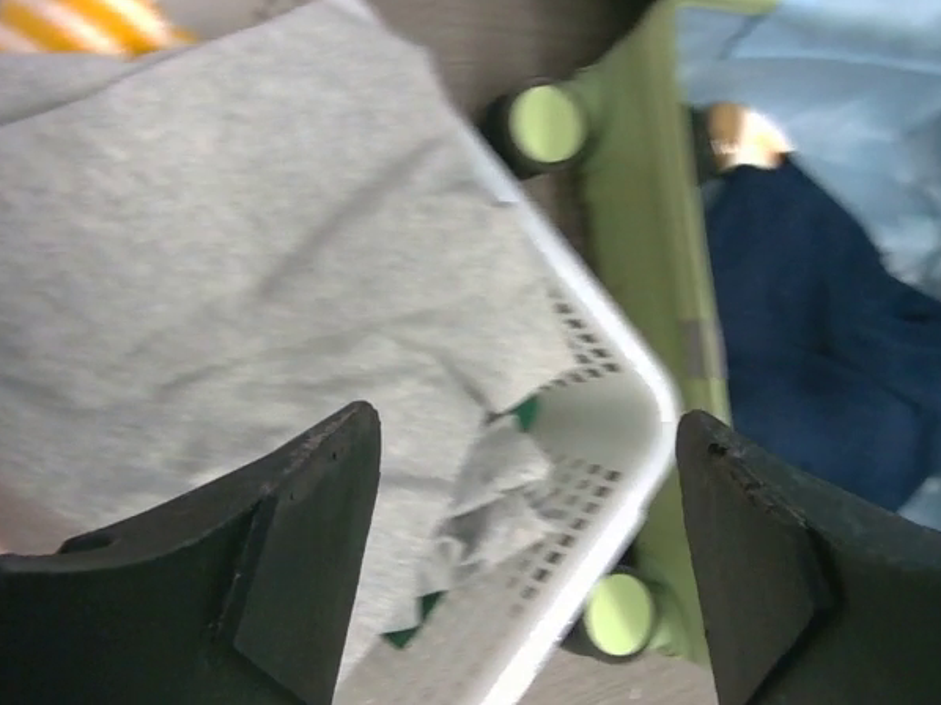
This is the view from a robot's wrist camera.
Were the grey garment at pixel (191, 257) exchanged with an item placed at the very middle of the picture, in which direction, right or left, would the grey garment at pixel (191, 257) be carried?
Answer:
Right.
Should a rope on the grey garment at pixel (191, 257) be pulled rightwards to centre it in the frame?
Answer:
Yes.
